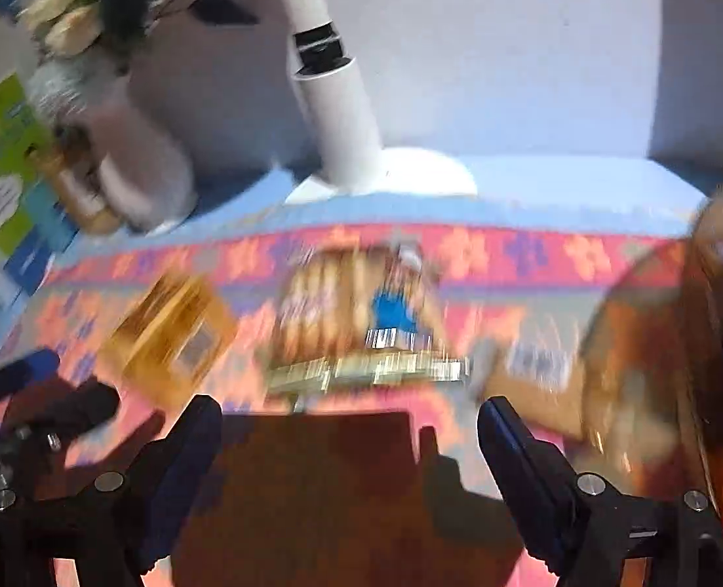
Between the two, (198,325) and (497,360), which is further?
(198,325)

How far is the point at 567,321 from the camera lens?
0.192 meters

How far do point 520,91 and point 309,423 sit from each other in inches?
11.54

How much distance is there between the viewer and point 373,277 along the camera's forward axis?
189 mm

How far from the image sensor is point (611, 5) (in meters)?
0.199

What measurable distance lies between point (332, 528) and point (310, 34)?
0.958 ft

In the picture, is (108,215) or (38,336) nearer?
(38,336)

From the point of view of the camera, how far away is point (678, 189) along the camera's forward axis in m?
0.253

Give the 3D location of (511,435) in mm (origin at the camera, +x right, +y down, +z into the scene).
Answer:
(38, 36, 93)

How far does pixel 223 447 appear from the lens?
199 millimetres

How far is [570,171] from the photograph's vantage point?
0.975ft

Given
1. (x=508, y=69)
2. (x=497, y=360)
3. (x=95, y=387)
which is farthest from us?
(x=508, y=69)

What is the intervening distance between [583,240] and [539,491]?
18.9cm

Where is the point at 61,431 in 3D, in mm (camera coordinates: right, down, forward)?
(-115, 54, 118)

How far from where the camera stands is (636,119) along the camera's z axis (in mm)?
263

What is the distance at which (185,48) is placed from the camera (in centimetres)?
30.5

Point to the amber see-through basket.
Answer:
(703,354)

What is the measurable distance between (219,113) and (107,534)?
1.301 ft
